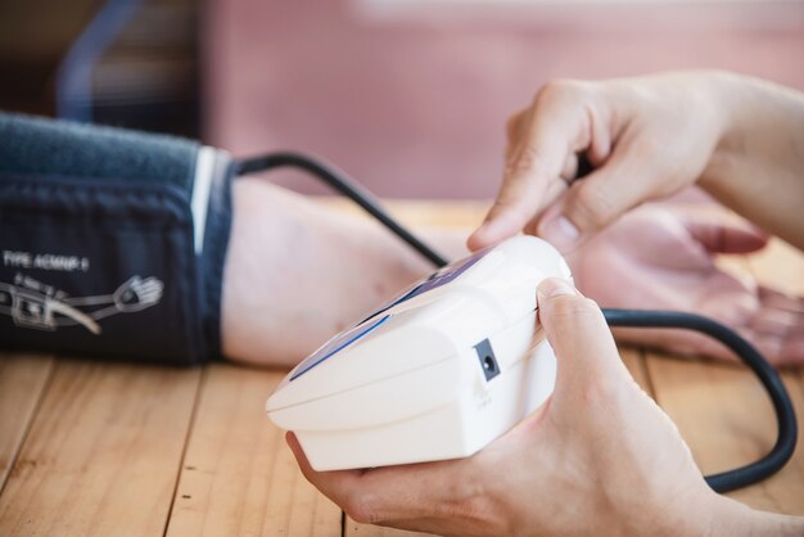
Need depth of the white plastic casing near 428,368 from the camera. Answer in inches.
~23 in
